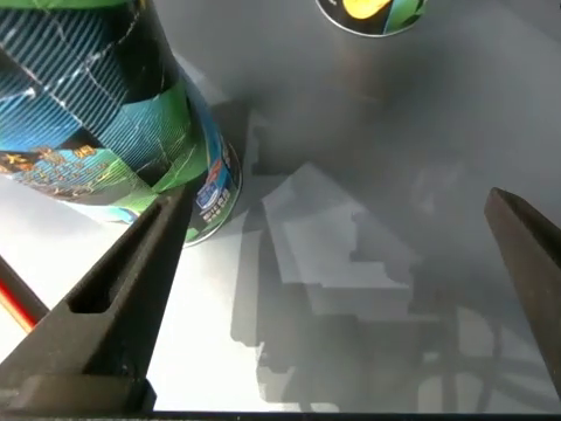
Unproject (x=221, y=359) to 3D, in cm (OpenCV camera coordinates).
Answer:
(-2.7, 6.8, 17.7)

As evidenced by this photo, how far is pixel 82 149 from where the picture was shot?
0.095 metres

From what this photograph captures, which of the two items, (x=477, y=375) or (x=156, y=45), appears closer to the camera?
(x=156, y=45)

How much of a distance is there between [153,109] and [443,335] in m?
0.161

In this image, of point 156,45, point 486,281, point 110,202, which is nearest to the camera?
point 156,45

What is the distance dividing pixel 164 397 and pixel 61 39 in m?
0.153

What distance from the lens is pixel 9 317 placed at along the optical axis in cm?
19.3

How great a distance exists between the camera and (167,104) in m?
0.106

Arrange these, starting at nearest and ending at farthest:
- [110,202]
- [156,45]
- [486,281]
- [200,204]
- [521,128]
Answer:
1. [156,45]
2. [110,202]
3. [200,204]
4. [486,281]
5. [521,128]

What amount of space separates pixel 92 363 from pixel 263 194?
0.139m

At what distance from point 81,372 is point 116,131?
55 mm

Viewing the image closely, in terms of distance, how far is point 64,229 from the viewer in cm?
20.3

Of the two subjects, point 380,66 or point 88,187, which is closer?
point 88,187

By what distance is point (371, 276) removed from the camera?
7.37 inches

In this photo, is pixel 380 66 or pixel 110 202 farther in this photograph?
pixel 380 66

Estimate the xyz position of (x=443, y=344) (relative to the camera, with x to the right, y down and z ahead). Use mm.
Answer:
(78, 64, 177)

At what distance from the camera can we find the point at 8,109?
7.8 centimetres

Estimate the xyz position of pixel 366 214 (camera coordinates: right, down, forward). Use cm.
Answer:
(4.5, 0.2, 19.7)

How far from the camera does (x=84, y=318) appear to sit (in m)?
0.077

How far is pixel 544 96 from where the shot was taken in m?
0.220

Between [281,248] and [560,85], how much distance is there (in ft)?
0.660

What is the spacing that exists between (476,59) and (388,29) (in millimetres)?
59

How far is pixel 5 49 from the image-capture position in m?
0.069
